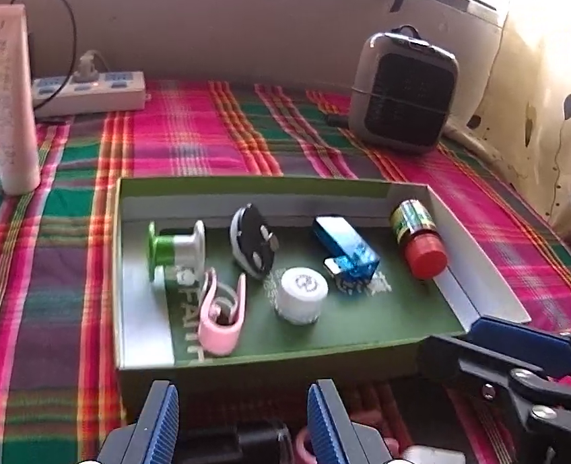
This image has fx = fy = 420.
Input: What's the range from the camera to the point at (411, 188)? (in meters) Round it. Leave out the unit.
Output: 0.33
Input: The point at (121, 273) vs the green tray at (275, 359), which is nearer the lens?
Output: green tray at (275, 359)
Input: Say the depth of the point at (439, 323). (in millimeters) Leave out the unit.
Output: 256
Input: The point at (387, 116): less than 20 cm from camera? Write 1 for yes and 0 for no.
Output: 0
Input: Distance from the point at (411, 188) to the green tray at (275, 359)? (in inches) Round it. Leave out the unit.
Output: 8
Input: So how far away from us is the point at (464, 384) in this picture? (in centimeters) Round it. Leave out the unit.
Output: 14
